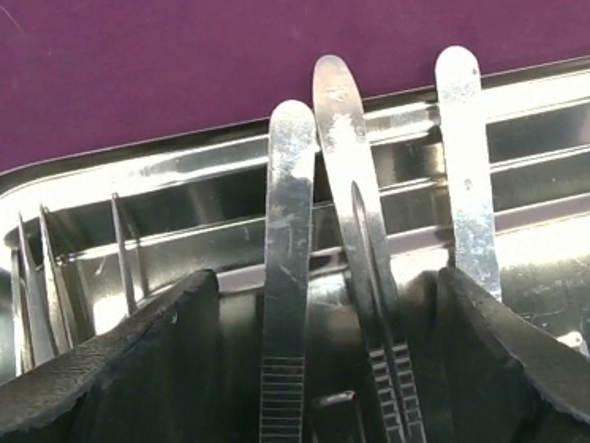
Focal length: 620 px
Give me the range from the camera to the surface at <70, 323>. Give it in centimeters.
Somewhere near 15.5 cm.
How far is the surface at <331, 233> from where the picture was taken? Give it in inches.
Depth: 6.0 in.
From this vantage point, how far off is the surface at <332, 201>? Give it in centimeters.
Close to 15.3 cm.
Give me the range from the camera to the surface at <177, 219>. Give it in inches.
Approximately 6.2 in.
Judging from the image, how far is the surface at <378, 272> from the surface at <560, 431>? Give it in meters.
roughly 0.088 m
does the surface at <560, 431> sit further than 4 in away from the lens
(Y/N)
N.
